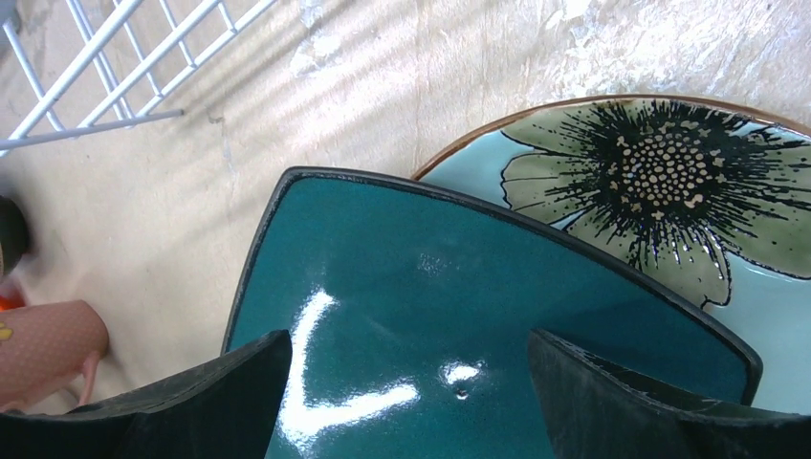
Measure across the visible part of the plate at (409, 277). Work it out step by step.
Physical size ≈ 17.5 cm
Edge pixels: (232, 313), (705, 313)
Size in the image = 705 - 232 = 473 px
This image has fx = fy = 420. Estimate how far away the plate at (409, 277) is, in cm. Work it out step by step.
Depth = focal length · physical size / size in the image = 420 · 17.5 / 473 = 15.5 cm
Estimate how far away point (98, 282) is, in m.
0.33
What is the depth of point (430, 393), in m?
0.16
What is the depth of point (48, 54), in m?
0.28
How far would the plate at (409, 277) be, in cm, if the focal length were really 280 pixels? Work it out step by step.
Depth = focal length · physical size / size in the image = 280 · 17.5 / 473 = 10.4 cm
